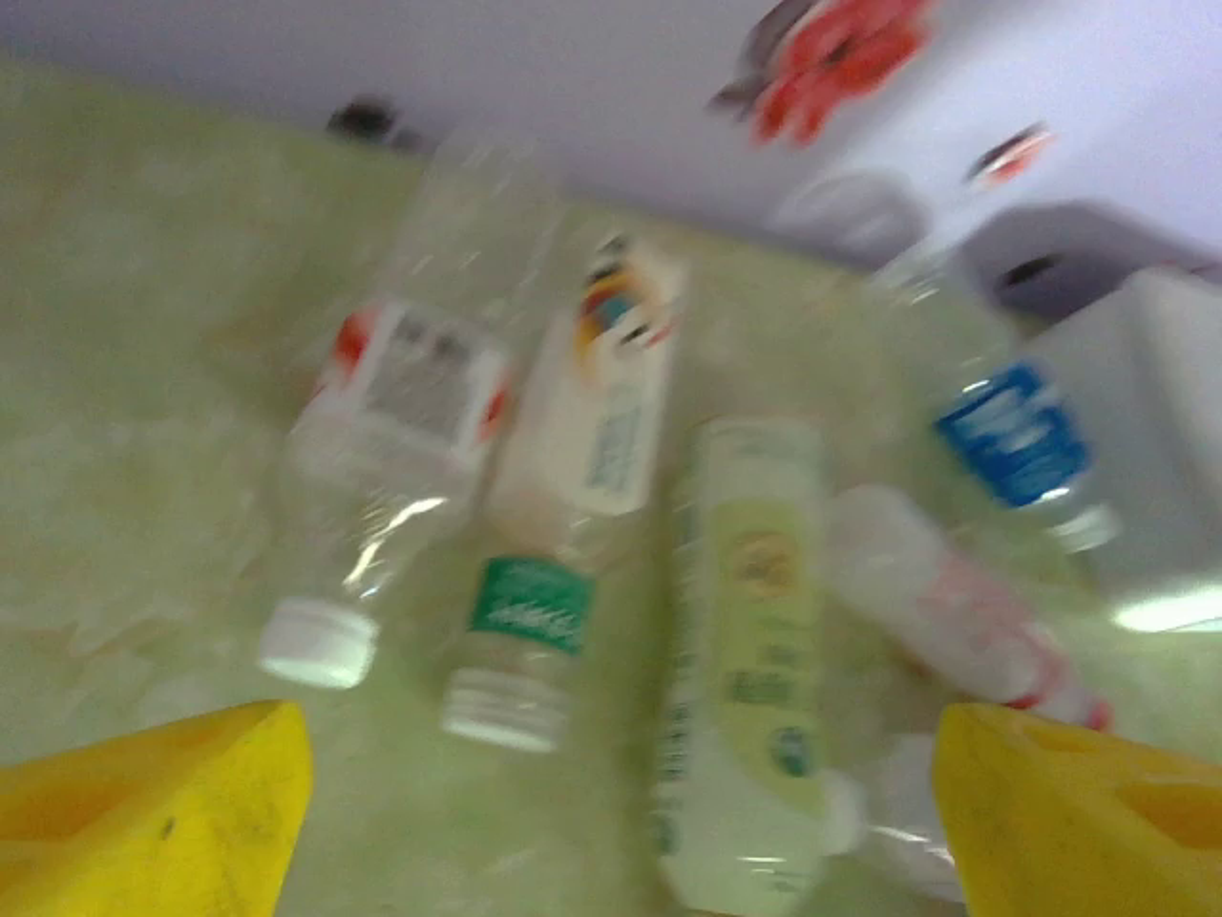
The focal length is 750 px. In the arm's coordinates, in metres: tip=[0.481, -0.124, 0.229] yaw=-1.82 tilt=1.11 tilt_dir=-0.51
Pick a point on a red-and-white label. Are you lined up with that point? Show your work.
Red-and-white label: pixel (422, 377)
Where the gripper would land if lowered straight down: (343, 812)
Offset right in the picture: about -0.010 m, after correcting for the viewing angle (in raw pixels, the point is right of the landing spot)
Offset up in the picture: about 0.126 m
Picture right, in the arm's axes = (cos(yaw), sin(yaw)) = (cos(-1.82), sin(-1.82)) = (-0.247, -0.969)
Picture up, in the arm's axes = (-sin(yaw), cos(yaw)) = (0.969, -0.247)
Move = offset right * picture right + offset up * picture up = -0.010 * (-0.247, -0.969) + 0.126 * (0.969, -0.247) = (0.125, -0.021) m
New position = tip + move = (0.481, -0.124) + (0.125, -0.021) = (0.606, -0.145) m
Distance to move = sqrt(0.125^2 + (-0.021)^2) = 0.127 m
Lined up (within 0.02 m)? 0.127 >= 0.02, so no
